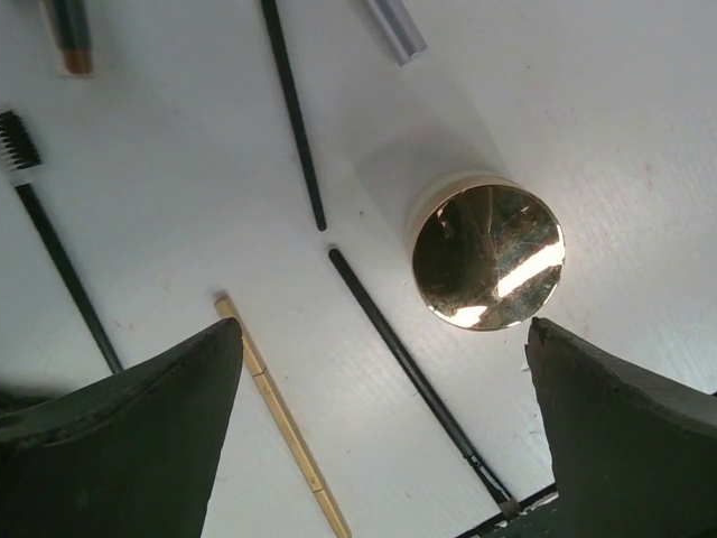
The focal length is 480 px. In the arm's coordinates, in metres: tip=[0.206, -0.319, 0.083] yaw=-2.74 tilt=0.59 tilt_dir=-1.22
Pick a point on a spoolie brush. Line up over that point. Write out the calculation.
Spoolie brush: at (46, 225)
Spot straight below the gripper: (379, 263)
Offset right in the image: about -0.147 m
Offset up in the image: about 0.020 m
Image right, in the arm's axes = (cos(yaw), sin(yaw)) = (cos(-2.74), sin(-2.74)) = (-0.920, -0.391)
Image up, in the arm's axes = (-sin(yaw), cos(yaw)) = (0.391, -0.920)
Move = offset right * image right + offset up * image up = -0.147 * (-0.920, -0.391) + 0.020 * (0.391, -0.920) = (0.143, 0.039) m
New position = tip + move = (0.206, -0.319) + (0.143, 0.039) = (0.349, -0.280) m
Distance to move = sqrt(0.143^2 + 0.039^2) = 0.148 m
Lined up before the move (within 0.02 m)? 0.148 >= 0.02, so no
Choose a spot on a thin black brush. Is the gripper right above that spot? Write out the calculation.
Thin black brush: at (416, 381)
Spot straight below the gripper: (379, 263)
Offset right in the image: about 0.017 m
Offset up in the image: about -0.059 m
Image right, in the arm's axes = (cos(yaw), sin(yaw)) = (cos(-2.74), sin(-2.74)) = (-0.920, -0.391)
Image up, in the arm's axes = (-sin(yaw), cos(yaw)) = (0.391, -0.920)
Move = offset right * image right + offset up * image up = 0.017 * (-0.920, -0.391) + (-0.059) * (0.391, -0.920) = (-0.039, 0.048) m
New position = tip + move = (0.206, -0.319) + (-0.039, 0.048) = (0.167, -0.271) m
Distance to move = sqrt((-0.039)^2 + 0.048^2) = 0.062 m
Lined up (within 0.02 m)? 0.062 >= 0.02, so no
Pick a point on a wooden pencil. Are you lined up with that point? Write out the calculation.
Wooden pencil: at (279, 414)
Spot straight below the gripper: (379, 263)
Offset right in the image: about -0.051 m
Offset up in the image: about -0.077 m
Image right, in the arm's axes = (cos(yaw), sin(yaw)) = (cos(-2.74), sin(-2.74)) = (-0.920, -0.391)
Image up, in the arm's axes = (-sin(yaw), cos(yaw)) = (0.391, -0.920)
Move = offset right * image right + offset up * image up = -0.051 * (-0.920, -0.391) + (-0.077) * (0.391, -0.920) = (0.017, 0.091) m
New position = tip + move = (0.206, -0.319) + (0.017, 0.091) = (0.223, -0.228) m
Distance to move = sqrt(0.017^2 + 0.091^2) = 0.093 m
Lined up (within 0.02 m)? 0.093 >= 0.02, so no
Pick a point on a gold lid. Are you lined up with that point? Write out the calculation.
Gold lid: at (486, 256)
Spot straight below the gripper: (379, 263)
Offset right in the image: about 0.037 m
Offset up in the image: about 0.017 m
Image right, in the arm's axes = (cos(yaw), sin(yaw)) = (cos(-2.74), sin(-2.74)) = (-0.920, -0.391)
Image up, in the arm's axes = (-sin(yaw), cos(yaw)) = (0.391, -0.920)
Move = offset right * image right + offset up * image up = 0.037 * (-0.920, -0.391) + 0.017 * (0.391, -0.920) = (-0.027, -0.030) m
New position = tip + move = (0.206, -0.319) + (-0.027, -0.030) = (0.179, -0.349) m
Distance to move = sqrt((-0.027)^2 + (-0.030)^2) = 0.040 m
Lined up (within 0.02 m)? 0.040 >= 0.02, so no
